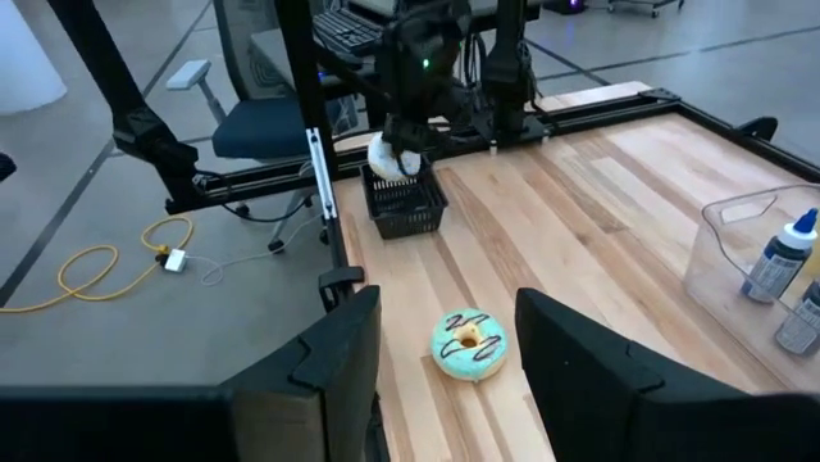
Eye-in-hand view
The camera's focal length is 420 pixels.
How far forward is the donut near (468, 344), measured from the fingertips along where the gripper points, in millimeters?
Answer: 289
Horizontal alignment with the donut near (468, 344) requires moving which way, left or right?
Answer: right
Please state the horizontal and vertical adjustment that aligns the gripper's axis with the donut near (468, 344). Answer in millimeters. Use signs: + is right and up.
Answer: 51, -219
